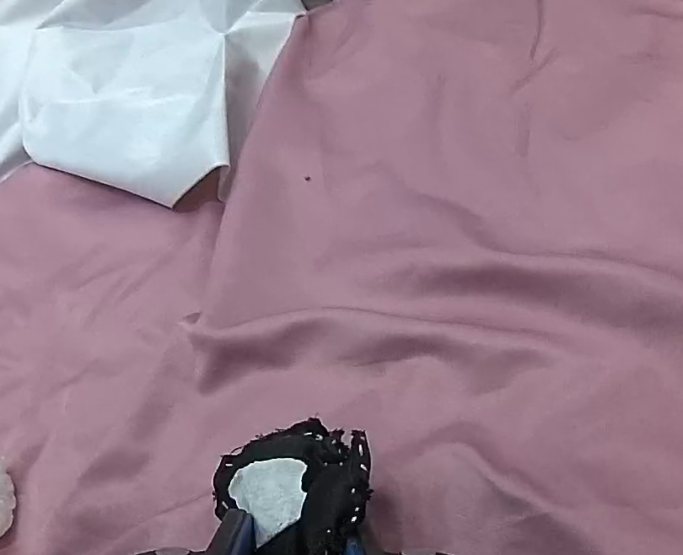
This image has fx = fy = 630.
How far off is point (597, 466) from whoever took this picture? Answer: 148 mm
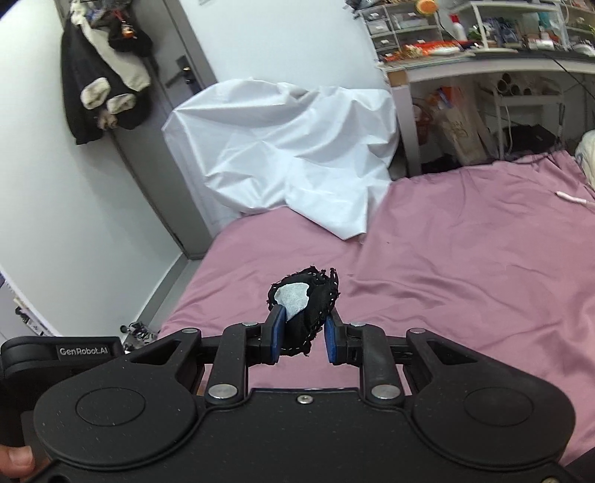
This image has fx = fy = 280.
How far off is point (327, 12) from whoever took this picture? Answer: 685 mm
